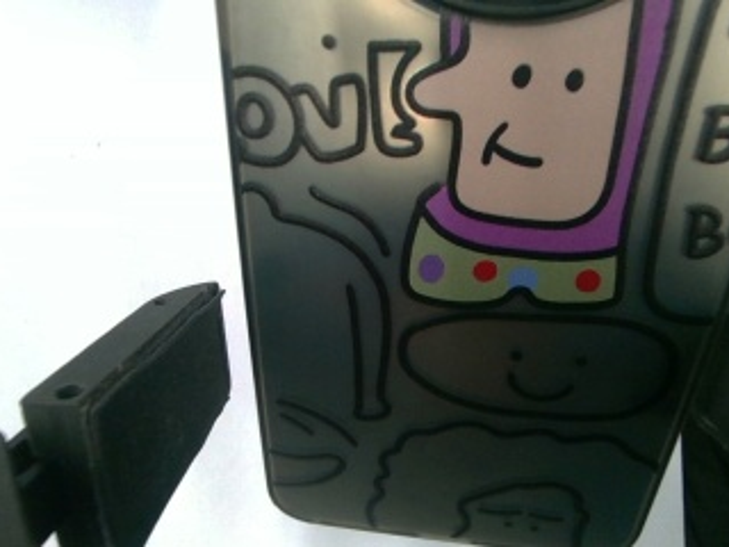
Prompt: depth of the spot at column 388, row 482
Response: 3.9 in.

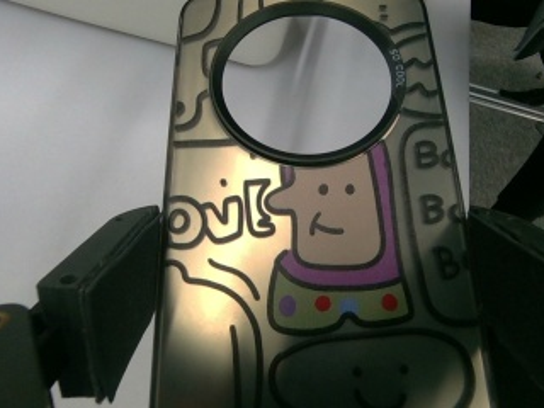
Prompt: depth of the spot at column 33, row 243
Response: 7.4 in.

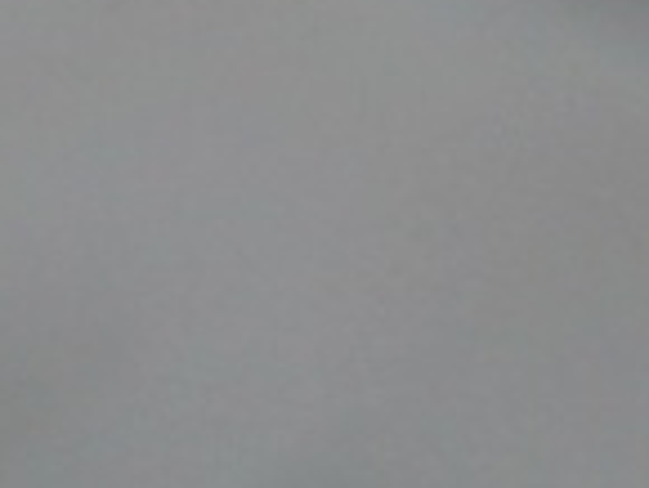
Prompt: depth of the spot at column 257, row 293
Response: 9.1 in.

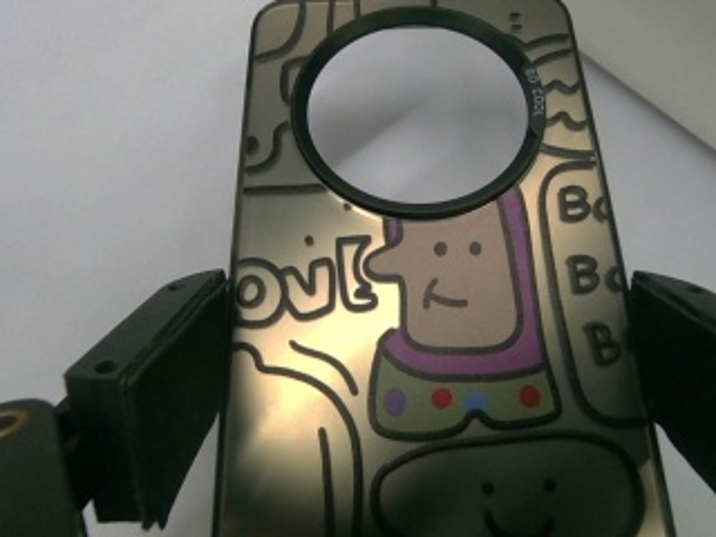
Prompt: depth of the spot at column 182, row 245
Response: 5.3 in.

